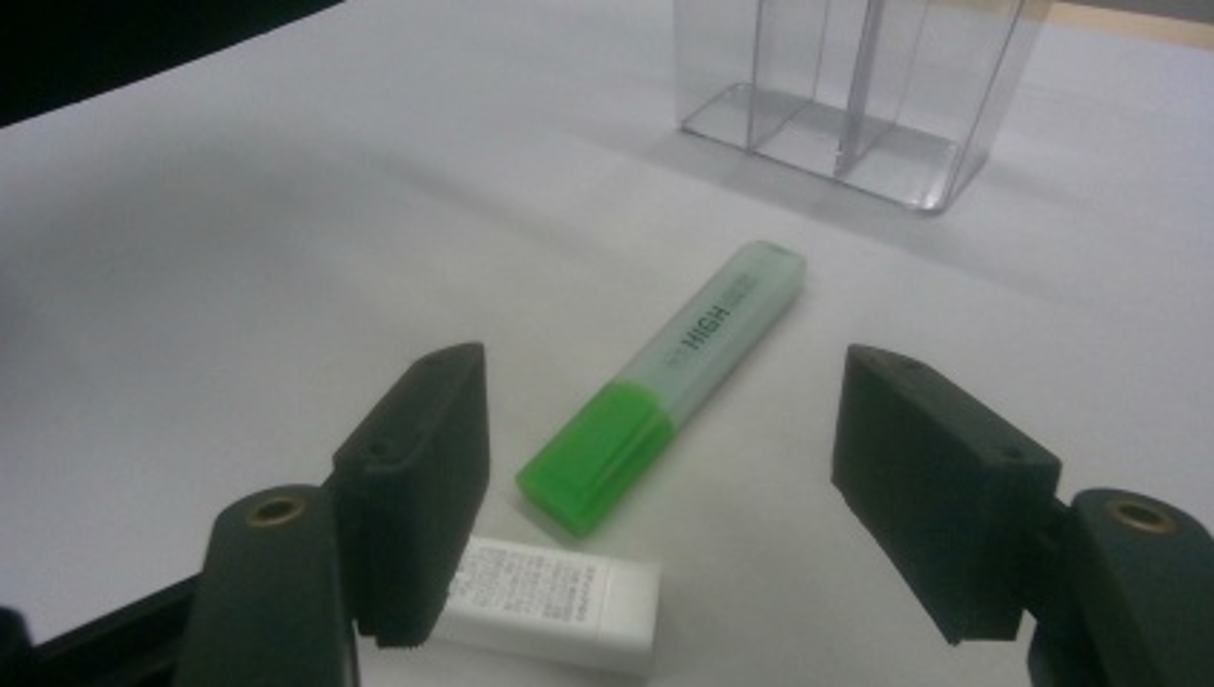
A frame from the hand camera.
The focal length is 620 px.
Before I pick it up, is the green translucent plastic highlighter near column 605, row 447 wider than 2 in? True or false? false
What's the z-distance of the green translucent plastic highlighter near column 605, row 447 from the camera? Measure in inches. 6.5 in
